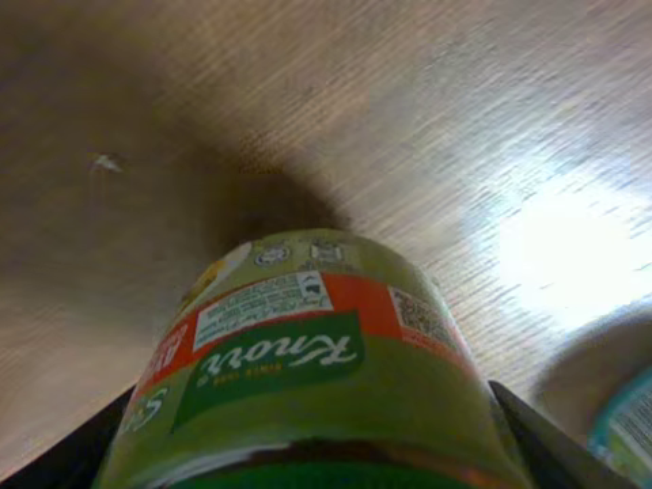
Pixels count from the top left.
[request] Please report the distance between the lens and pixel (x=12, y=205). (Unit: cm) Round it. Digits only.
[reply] 11
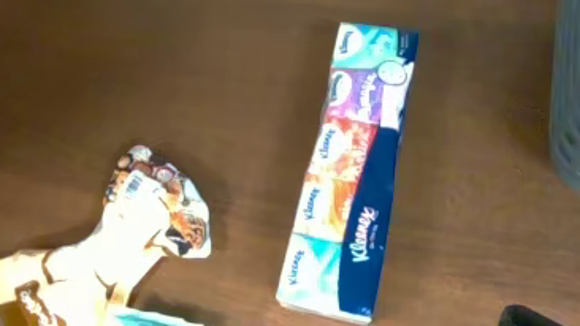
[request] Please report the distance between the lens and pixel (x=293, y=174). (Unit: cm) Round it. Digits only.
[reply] 50
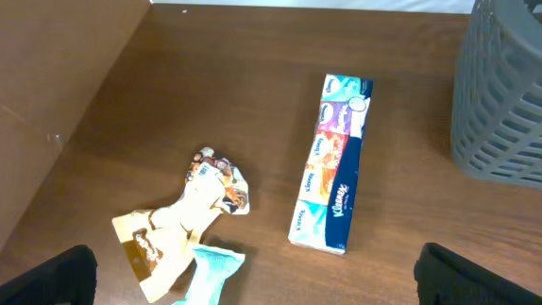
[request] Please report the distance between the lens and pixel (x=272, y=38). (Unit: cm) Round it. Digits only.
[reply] 64
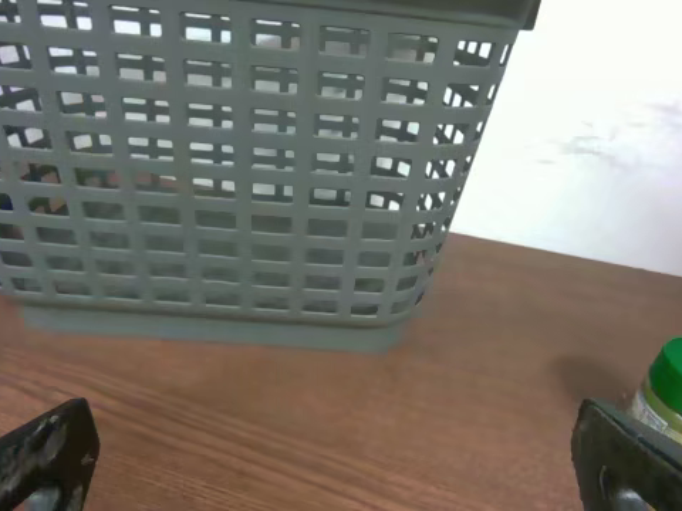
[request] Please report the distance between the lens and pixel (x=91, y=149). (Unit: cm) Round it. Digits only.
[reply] 28
